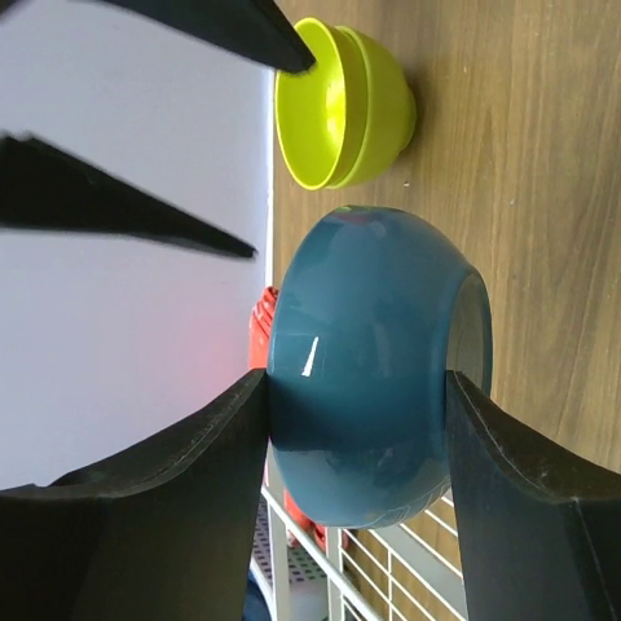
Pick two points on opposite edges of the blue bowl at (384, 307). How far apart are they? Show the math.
Real size ≈ 9.6 cm
Edge pixels: (379, 208), (379, 525)
Size in pixels = 525 − 208 = 317 px
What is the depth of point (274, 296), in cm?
60.2
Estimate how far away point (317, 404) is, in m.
0.13
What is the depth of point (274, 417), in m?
0.14
